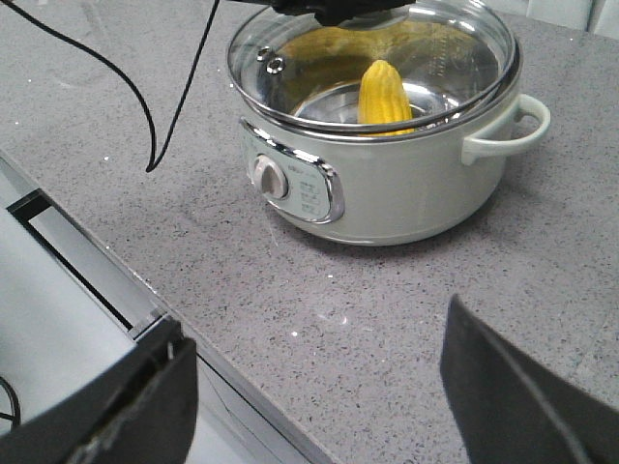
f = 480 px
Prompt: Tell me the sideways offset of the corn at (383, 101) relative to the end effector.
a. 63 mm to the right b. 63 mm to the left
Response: a

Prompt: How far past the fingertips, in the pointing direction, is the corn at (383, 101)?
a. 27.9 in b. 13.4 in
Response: b

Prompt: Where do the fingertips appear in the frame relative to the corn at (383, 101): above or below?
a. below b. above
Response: a

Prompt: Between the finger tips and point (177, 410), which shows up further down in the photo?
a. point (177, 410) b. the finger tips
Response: a

